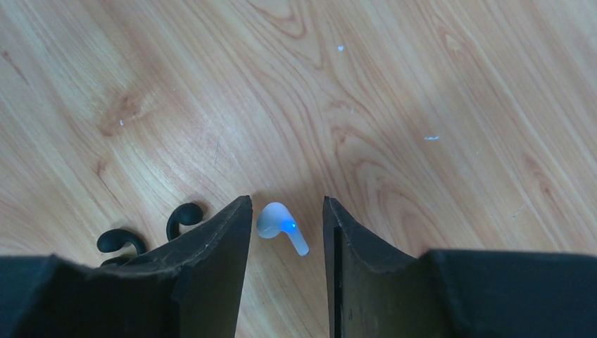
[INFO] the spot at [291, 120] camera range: 15 cm
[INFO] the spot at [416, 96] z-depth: 15 cm
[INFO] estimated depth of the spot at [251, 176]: 16 cm
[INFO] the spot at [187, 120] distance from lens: 16 cm
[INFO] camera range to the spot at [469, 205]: 15 cm
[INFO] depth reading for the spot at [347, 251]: 8 cm
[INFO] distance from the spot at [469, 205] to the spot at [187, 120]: 15 cm
